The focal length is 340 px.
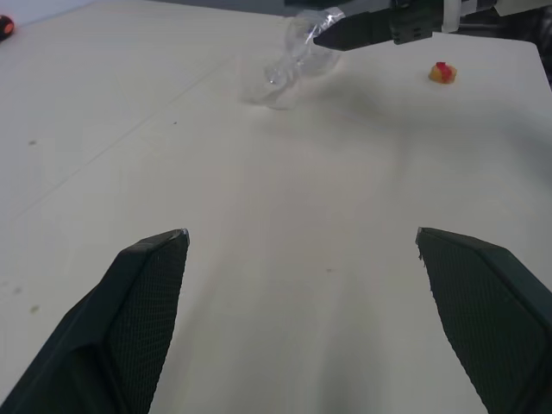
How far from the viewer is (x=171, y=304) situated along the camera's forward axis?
0.086 meters

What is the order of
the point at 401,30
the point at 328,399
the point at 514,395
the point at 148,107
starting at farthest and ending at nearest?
the point at 148,107 → the point at 401,30 → the point at 328,399 → the point at 514,395

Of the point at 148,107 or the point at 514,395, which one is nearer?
the point at 514,395

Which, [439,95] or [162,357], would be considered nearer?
[162,357]

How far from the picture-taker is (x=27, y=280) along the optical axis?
0.647ft

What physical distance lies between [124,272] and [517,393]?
0.079m

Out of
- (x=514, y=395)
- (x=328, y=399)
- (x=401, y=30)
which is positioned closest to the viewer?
(x=514, y=395)

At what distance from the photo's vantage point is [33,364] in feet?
0.185

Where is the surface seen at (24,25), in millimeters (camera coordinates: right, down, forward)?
(-414, -307, 554)

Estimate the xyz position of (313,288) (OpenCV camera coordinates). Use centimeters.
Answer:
(2.2, 4.5, 19.4)

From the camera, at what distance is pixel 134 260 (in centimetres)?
7.3

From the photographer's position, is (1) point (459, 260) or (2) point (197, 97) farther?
(2) point (197, 97)

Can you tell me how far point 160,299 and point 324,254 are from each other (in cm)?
14.5

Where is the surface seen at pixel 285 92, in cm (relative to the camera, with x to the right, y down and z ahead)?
(1.2, -12.7, 36.7)

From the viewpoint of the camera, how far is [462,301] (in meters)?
0.079

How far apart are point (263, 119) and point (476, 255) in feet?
0.921

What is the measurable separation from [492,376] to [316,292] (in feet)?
0.413

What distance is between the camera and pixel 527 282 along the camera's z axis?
6.5cm

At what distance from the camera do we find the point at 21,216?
23.4cm

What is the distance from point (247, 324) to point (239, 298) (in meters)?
0.016

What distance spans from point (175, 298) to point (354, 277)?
13.2 cm

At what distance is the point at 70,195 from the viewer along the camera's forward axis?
251 mm

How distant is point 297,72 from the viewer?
38.7cm
